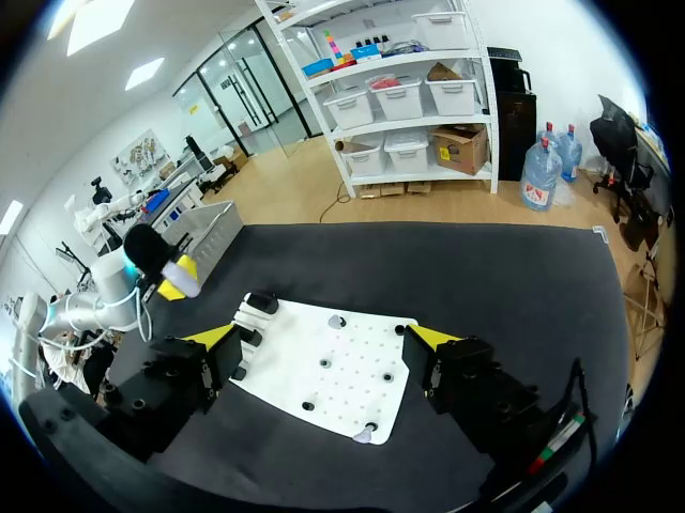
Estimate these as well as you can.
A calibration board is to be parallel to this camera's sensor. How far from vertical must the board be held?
46°.

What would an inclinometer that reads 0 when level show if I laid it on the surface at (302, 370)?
1°.

